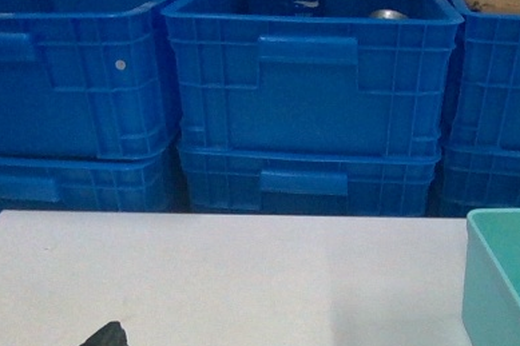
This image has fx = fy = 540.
- Are the gripper fingertips closer than 12 centimetres to the box @ (507,315)? (Y/N)
= N
